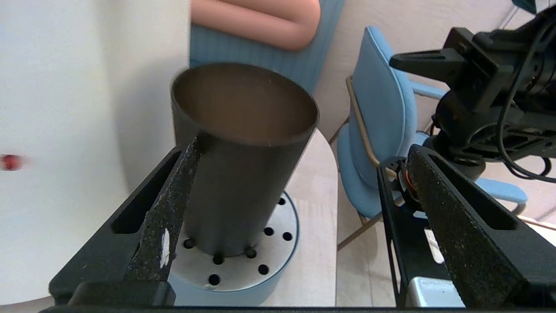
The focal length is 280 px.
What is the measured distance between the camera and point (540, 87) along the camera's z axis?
0.913 feet

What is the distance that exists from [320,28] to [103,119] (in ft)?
3.325

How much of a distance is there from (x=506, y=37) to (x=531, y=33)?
1.9cm

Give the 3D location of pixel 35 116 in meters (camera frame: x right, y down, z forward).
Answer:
(-0.097, -0.018, 0.112)

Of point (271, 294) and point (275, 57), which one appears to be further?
point (275, 57)

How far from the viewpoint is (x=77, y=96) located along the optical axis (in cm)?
11.9

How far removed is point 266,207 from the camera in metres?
0.169

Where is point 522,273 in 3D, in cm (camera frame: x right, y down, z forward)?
(5.6, 2.5, 6.4)

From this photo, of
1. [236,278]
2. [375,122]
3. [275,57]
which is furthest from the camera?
[275,57]

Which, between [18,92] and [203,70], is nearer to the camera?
[18,92]

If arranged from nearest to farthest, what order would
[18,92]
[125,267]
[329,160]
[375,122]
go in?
[125,267] < [18,92] < [329,160] < [375,122]

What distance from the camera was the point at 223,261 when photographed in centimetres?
19.7

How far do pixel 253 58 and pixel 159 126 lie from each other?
37.96 inches

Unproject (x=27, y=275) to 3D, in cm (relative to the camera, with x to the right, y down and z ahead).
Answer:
(-15.1, 6.8, 17.0)

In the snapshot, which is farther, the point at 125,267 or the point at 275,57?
the point at 275,57

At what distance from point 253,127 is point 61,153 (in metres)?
0.099

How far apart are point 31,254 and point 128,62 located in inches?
4.84

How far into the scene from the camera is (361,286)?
105.4 cm

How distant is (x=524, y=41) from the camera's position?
27.5 cm

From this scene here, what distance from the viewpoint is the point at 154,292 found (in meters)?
0.063

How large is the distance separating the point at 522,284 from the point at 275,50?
1.086 m

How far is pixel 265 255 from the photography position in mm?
207

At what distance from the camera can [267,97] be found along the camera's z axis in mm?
174
